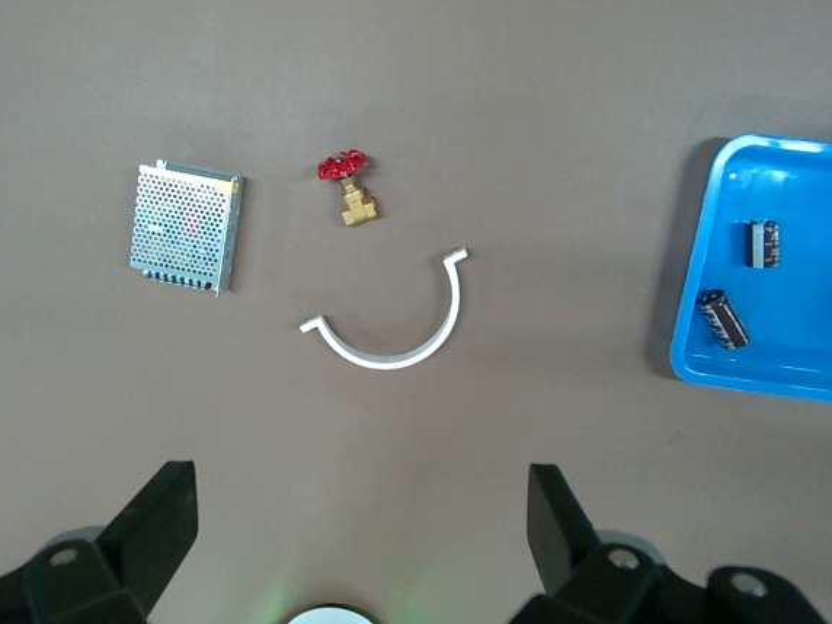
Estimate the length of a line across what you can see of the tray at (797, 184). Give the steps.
True size: about 26.3 cm
Edge pixels: (762, 391), (793, 138)
Size in pixels = sqrt((793 - 762)^2 + (391 - 138)^2) = 255 px
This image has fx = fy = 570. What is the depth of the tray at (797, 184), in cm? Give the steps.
Depth = focal length * true size / size in pixels = 570 * 26.3 / 255 = 58.8 cm
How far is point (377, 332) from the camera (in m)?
0.64
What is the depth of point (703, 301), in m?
0.60
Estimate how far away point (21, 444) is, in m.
0.69
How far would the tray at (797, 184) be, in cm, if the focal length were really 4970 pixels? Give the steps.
Depth = focal length * true size / size in pixels = 4970 * 26.3 / 255 = 512.6 cm
